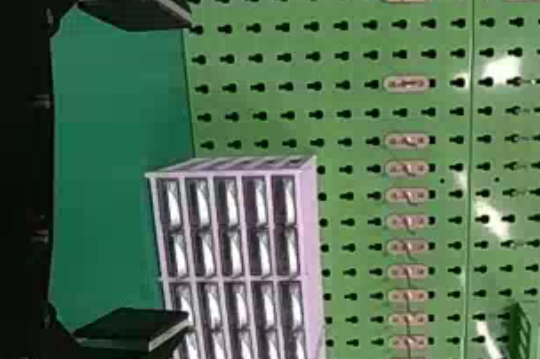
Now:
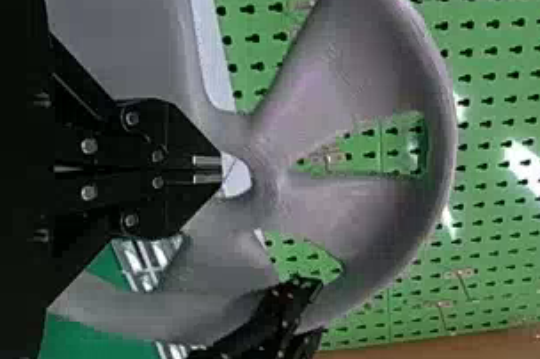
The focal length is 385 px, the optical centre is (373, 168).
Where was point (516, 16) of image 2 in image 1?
out of view
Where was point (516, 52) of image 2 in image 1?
out of view
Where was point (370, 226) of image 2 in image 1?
out of view
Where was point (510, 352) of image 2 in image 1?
out of view
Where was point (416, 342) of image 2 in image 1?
out of view
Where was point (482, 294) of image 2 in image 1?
out of view
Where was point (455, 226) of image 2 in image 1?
out of view
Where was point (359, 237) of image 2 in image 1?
out of view
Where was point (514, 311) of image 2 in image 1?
out of view
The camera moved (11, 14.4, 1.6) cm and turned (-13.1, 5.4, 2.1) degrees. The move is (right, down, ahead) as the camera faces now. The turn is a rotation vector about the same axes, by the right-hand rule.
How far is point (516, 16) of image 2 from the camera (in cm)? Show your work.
Match in image 1: out of view, so can't triangulate
Estimated depth ≈ 71.8 cm
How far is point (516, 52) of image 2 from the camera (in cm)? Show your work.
Match in image 1: out of view, so can't triangulate
Estimated depth ≈ 74.9 cm
